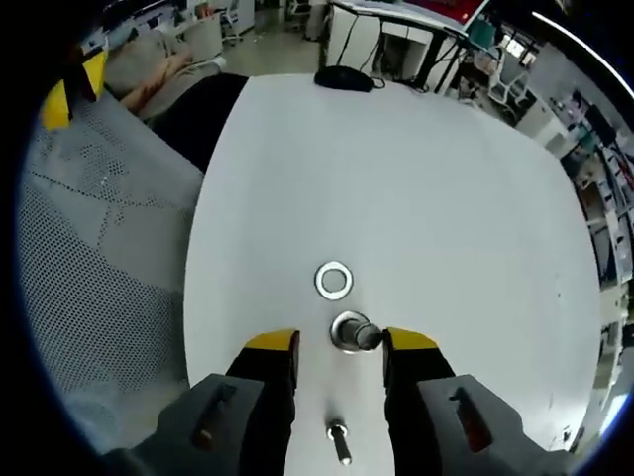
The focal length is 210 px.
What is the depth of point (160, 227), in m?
0.179
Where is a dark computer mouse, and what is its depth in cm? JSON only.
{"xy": [344, 78], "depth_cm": 29.7}
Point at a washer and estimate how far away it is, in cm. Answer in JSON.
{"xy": [333, 265], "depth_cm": 19.8}
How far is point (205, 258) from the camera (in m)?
0.188
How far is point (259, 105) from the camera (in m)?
0.280
